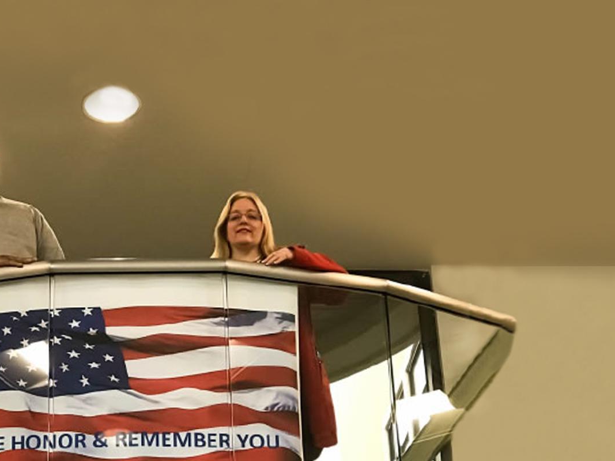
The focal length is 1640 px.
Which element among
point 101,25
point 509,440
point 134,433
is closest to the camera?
point 134,433

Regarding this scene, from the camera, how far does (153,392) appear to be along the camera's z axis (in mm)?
4916

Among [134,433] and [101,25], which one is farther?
[101,25]

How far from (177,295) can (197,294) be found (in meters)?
0.06

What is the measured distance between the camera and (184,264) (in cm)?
512

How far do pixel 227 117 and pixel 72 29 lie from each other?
3.00 feet

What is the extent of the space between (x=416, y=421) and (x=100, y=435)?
1.30 meters

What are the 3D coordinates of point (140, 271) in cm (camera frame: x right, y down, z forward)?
(-52, 13, 510)

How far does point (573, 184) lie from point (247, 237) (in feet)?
9.17

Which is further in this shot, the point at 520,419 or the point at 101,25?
the point at 520,419

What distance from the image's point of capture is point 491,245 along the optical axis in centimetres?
869

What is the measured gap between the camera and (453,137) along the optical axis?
768 cm

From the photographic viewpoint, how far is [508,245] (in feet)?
28.6

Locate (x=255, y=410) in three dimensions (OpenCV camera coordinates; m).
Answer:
(-0.16, 0.54, 4.95)

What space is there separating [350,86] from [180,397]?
2679mm

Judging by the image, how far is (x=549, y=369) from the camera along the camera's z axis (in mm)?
8420

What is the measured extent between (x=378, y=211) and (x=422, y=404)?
280 cm

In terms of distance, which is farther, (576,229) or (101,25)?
(576,229)

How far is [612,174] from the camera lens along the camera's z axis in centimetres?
822

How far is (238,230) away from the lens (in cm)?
597

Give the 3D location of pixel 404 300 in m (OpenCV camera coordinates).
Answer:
(0.32, 0.23, 5.53)

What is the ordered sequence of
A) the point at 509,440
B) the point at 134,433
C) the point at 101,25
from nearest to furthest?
1. the point at 134,433
2. the point at 101,25
3. the point at 509,440

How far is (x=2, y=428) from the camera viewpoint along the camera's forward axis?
4819 millimetres
